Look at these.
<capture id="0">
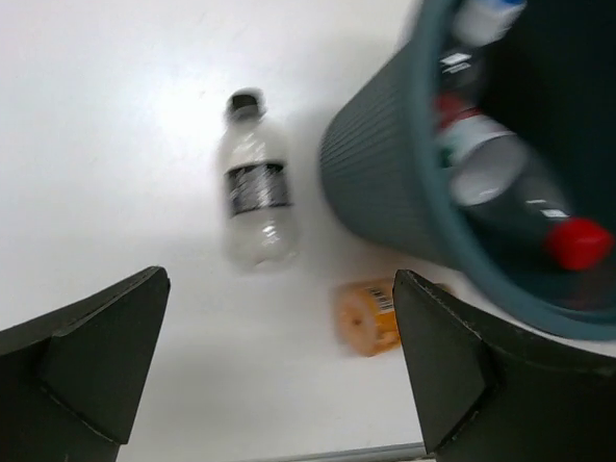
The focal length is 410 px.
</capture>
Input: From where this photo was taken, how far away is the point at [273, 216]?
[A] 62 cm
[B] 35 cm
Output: B
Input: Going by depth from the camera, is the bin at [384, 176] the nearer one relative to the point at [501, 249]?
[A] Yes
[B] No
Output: A
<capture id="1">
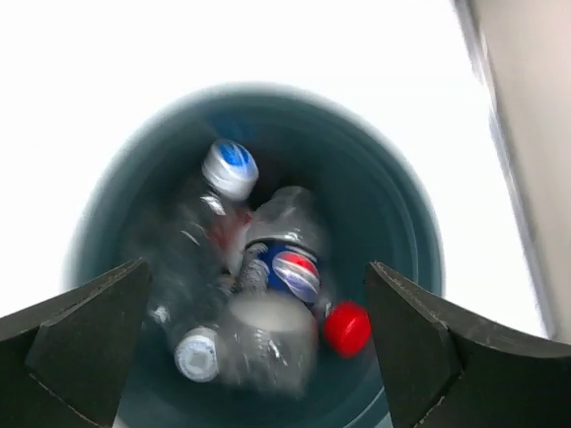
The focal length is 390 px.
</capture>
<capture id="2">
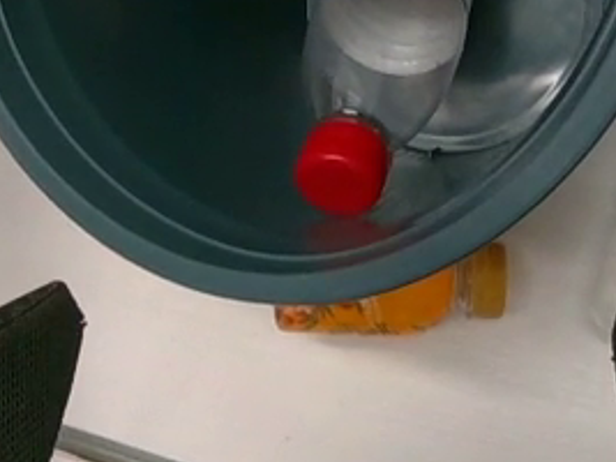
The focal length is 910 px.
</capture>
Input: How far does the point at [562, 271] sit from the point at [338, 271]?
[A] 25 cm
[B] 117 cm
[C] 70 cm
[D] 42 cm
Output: A
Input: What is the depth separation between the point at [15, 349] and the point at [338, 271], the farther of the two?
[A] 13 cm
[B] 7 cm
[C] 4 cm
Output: A
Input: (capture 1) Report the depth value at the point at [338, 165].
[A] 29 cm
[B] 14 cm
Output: A
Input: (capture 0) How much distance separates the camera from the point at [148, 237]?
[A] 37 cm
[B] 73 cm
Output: A
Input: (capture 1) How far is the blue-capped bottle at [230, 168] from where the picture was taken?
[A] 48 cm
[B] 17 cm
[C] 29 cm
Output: C
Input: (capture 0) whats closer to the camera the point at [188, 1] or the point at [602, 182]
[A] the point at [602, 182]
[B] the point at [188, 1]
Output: A
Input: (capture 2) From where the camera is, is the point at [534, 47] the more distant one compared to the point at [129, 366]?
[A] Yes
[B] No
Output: B
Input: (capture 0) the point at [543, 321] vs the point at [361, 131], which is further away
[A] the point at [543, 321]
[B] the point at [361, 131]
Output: B
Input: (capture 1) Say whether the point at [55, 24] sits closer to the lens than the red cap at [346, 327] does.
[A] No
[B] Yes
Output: A
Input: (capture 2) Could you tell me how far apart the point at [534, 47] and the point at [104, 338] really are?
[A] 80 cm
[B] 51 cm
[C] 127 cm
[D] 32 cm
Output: D
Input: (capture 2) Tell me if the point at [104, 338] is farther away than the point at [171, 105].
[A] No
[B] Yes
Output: B
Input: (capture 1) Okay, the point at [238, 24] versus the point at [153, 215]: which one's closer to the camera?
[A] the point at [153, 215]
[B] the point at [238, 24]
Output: A
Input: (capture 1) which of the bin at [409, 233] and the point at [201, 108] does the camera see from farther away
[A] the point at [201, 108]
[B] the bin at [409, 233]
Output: B
